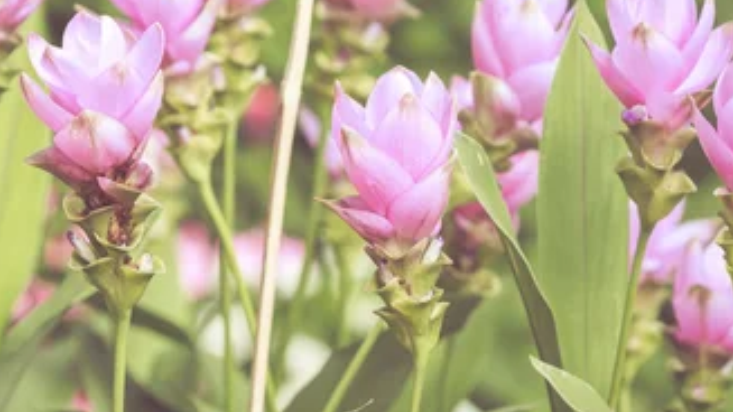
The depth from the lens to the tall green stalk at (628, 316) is 96.4 centimetres.
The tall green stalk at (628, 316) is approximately 0.5 centimetres in width.
